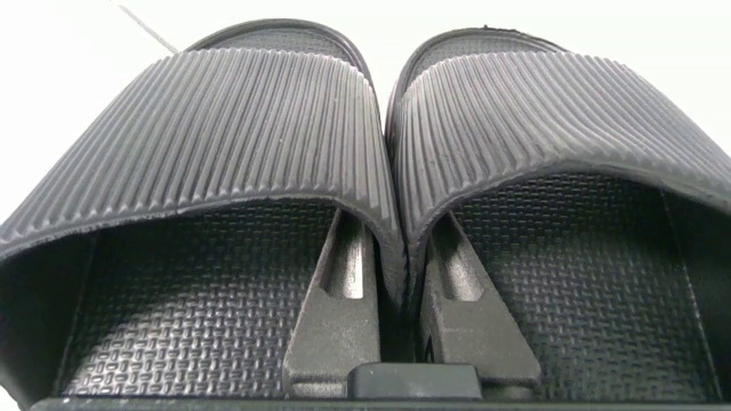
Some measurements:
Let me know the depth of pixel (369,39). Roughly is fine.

Looks like 0.36 metres.

